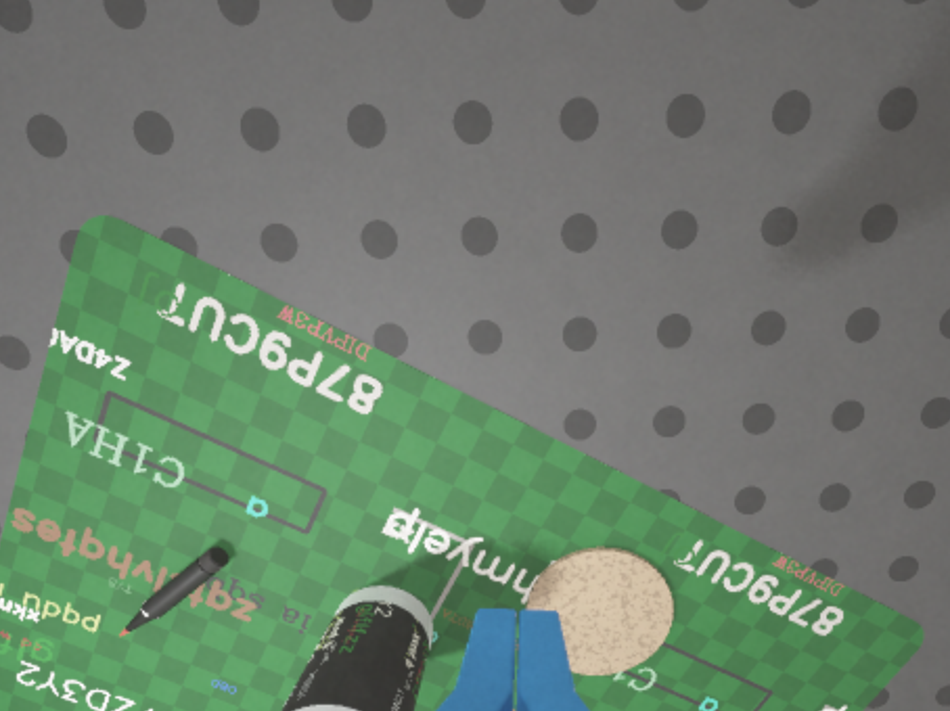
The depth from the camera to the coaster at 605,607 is 31.8 cm.
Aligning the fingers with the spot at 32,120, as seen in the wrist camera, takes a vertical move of 15.6 cm up.
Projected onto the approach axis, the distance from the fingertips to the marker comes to 15.6 cm.
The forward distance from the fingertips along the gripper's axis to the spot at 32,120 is 16.8 cm.
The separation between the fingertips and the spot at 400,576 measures 20.8 cm.
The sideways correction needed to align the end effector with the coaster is 5.1 cm right.
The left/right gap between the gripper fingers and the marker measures 20.1 cm left.
